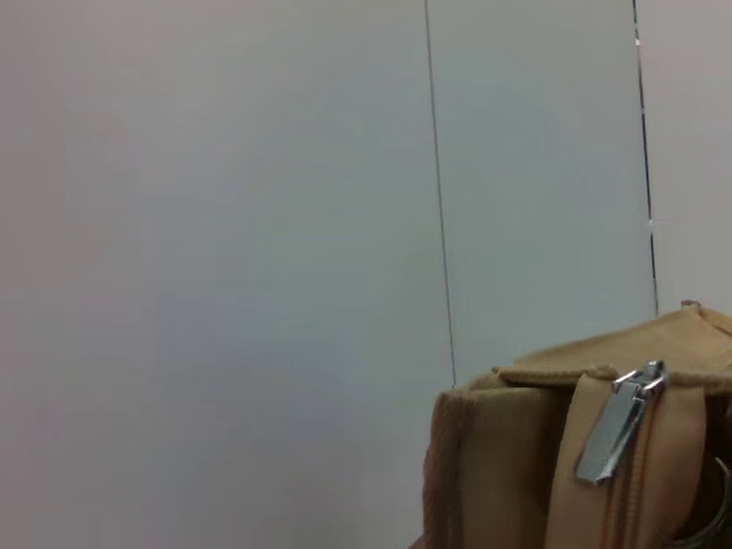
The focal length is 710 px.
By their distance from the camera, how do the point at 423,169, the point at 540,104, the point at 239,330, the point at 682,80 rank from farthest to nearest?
the point at 682,80
the point at 540,104
the point at 423,169
the point at 239,330

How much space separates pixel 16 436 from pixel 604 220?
67.6cm

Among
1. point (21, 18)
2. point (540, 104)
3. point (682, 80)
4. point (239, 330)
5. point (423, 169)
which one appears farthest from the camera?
point (682, 80)

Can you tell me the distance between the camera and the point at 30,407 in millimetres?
340

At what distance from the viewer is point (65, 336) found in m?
0.352

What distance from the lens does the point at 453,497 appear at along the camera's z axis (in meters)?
0.192

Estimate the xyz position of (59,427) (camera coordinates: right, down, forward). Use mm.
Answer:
(-151, 76, 351)

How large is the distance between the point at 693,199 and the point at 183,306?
2.310 feet

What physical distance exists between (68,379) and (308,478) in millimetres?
185

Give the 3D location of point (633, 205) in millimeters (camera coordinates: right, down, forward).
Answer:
(331, -86, 890)

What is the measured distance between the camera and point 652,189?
90.4cm

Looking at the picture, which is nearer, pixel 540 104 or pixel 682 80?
pixel 540 104

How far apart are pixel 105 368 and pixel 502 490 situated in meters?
0.244

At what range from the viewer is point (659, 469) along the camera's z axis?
0.180 m

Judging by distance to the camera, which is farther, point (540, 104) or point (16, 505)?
point (540, 104)

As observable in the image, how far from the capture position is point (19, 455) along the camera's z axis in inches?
13.26

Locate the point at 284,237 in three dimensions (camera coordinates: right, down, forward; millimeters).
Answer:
(-53, -24, 458)

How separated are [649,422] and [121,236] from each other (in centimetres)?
28.3

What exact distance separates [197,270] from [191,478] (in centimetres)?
12.0

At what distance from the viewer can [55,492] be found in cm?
34.9

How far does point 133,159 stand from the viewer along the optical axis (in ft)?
1.238

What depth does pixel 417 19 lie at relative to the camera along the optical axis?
1.831 ft
